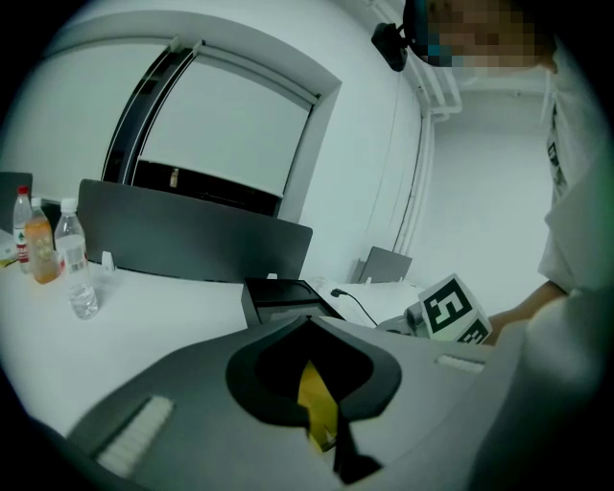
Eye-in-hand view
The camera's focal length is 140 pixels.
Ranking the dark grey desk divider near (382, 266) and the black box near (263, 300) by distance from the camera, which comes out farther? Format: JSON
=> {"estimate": "dark grey desk divider"}
